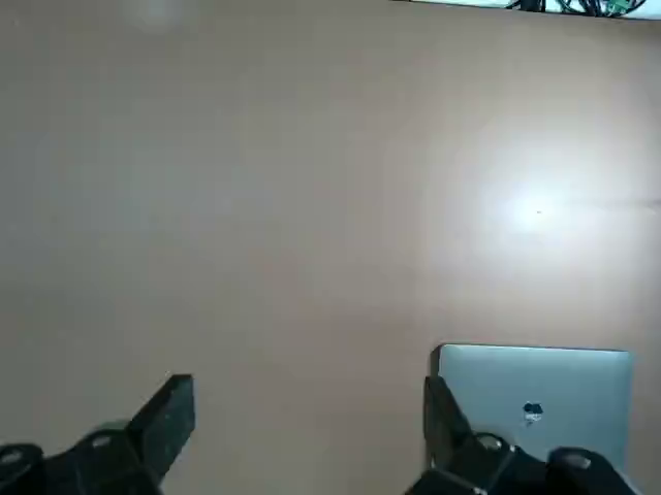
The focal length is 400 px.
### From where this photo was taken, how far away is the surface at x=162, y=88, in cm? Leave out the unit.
59.4

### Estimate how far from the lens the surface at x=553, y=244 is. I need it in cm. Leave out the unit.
61.0

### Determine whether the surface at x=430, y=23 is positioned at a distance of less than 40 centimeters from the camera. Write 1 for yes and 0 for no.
0

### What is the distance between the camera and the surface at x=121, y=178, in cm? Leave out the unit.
60.0

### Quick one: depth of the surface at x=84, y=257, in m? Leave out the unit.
0.605

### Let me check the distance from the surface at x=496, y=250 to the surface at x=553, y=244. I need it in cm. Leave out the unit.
8.8

